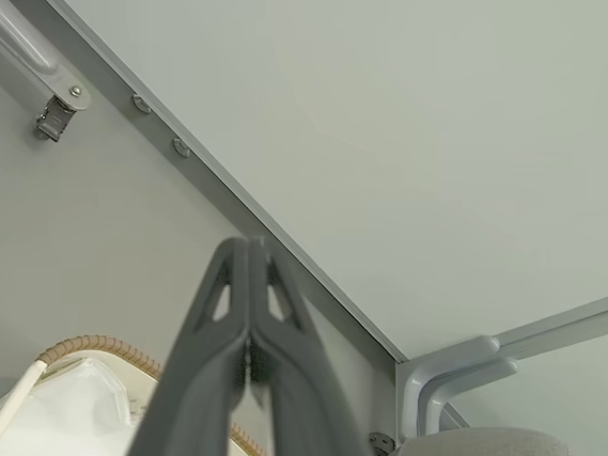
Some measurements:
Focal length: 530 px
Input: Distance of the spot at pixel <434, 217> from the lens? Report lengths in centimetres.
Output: Maybe 79.5 cm.
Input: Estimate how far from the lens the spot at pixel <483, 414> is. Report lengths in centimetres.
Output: It's about 105.8 cm away.
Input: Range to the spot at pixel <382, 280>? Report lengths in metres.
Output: Close to 0.885 m.
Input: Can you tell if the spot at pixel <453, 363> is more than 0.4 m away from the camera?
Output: yes
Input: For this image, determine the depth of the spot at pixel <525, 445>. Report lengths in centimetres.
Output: Somewhere near 68.2 cm.
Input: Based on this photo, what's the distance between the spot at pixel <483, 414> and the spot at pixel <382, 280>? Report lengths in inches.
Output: ~15.5 in
